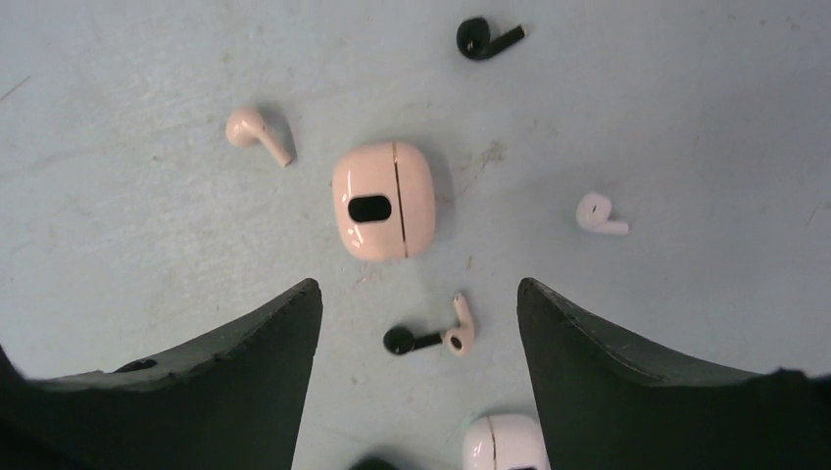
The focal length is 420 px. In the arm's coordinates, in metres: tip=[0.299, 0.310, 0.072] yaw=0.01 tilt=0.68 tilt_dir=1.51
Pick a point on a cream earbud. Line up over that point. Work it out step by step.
Cream earbud: at (246, 129)
Spot straight below the gripper: (412, 255)
Gap right in the picture ≈ -0.071 m
Gap up in the picture ≈ 0.057 m
Picture right, in the arm's axes = (cos(yaw), sin(yaw)) = (cos(0.01), sin(0.01)) = (1.000, 0.010)
Picture up, in the arm's axes = (-sin(yaw), cos(yaw)) = (-0.010, 1.000)
Move = gap right * picture right + gap up * picture up = -0.071 * (1.000, 0.010) + 0.057 * (-0.010, 1.000) = (-0.072, 0.056) m
Target = tip + move = (0.299, 0.310) + (-0.072, 0.056) = (0.227, 0.366) m
Distance to move = sqrt((-0.072)^2 + 0.056^2) = 0.091 m
Lined up already (within 0.02 m)? 0.091 >= 0.02, so no
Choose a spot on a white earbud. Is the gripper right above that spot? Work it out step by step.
White earbud: at (596, 205)
Spot straight below the gripper: (412, 255)
Gap right in the picture ≈ 0.090 m
Gap up in the picture ≈ 0.019 m
Picture right, in the arm's axes = (cos(yaw), sin(yaw)) = (cos(0.01), sin(0.01)) = (1.000, 0.010)
Picture up, in the arm's axes = (-sin(yaw), cos(yaw)) = (-0.010, 1.000)
Move = gap right * picture right + gap up * picture up = 0.090 * (1.000, 0.010) + 0.019 * (-0.010, 1.000) = (0.090, 0.020) m
Target = tip + move = (0.299, 0.310) + (0.090, 0.020) = (0.389, 0.330) m
Distance to move = sqrt(0.090^2 + 0.020^2) = 0.092 m
Lined up (within 0.02 m)? 0.092 >= 0.02, so no
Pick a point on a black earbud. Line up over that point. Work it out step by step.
Black earbud: at (474, 44)
Spot straight below the gripper: (412, 255)
Gap right in the picture ≈ 0.029 m
Gap up in the picture ≈ 0.092 m
Picture right, in the arm's axes = (cos(yaw), sin(yaw)) = (cos(0.01), sin(0.01)) = (1.000, 0.010)
Picture up, in the arm's axes = (-sin(yaw), cos(yaw)) = (-0.010, 1.000)
Move = gap right * picture right + gap up * picture up = 0.029 * (1.000, 0.010) + 0.092 * (-0.010, 1.000) = (0.028, 0.092) m
Target = tip + move = (0.299, 0.310) + (0.028, 0.092) = (0.327, 0.402) m
Distance to move = sqrt(0.028^2 + 0.092^2) = 0.096 m
Lined up already (within 0.02 m)? 0.096 >= 0.02, so no
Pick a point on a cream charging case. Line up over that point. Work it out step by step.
Cream charging case: at (382, 180)
Spot straight below the gripper: (412, 255)
Gap right in the picture ≈ -0.013 m
Gap up in the picture ≈ 0.034 m
Picture right, in the arm's axes = (cos(yaw), sin(yaw)) = (cos(0.01), sin(0.01)) = (1.000, 0.010)
Picture up, in the arm's axes = (-sin(yaw), cos(yaw)) = (-0.010, 1.000)
Move = gap right * picture right + gap up * picture up = -0.013 * (1.000, 0.010) + 0.034 * (-0.010, 1.000) = (-0.013, 0.034) m
Target = tip + move = (0.299, 0.310) + (-0.013, 0.034) = (0.286, 0.344) m
Distance to move = sqrt((-0.013)^2 + 0.034^2) = 0.036 m
Lined up already (within 0.02 m)? 0.036 >= 0.02, so no
